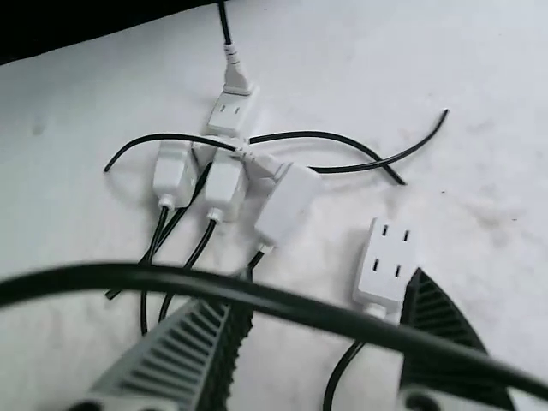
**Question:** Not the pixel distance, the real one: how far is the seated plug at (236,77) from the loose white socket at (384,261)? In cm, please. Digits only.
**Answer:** 16.9

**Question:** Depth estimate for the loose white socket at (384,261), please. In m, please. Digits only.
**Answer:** 0.210

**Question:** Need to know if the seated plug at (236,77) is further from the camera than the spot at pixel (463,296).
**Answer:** yep

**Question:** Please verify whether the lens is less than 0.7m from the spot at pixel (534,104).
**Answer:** yep

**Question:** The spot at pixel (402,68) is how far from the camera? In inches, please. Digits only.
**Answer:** 12.4

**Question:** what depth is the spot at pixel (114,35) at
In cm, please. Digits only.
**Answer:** 39.9

